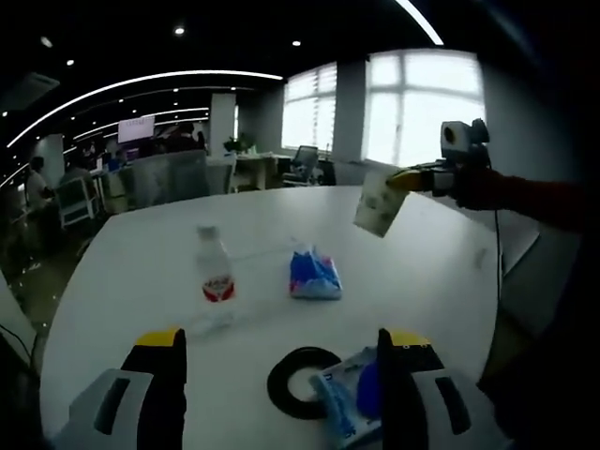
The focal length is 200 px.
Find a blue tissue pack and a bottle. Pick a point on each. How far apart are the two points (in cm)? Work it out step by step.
Blue tissue pack: pixel (313, 274), depth ≈ 39.6 cm
Bottle: pixel (213, 258), depth ≈ 25.7 cm
Offset across the image ≈ 15.8 cm
Depth offset = 39.6 - 25.7 = 13.9 cm
Total distance = √(offset across the image² + depth offset²) = √(15.8² + 13.9²) = 21.0 cm
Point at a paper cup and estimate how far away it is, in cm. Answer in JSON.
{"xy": [380, 203], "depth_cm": 25.2}
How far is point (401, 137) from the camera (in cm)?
209.8
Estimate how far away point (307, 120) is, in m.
3.621
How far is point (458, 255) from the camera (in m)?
0.498
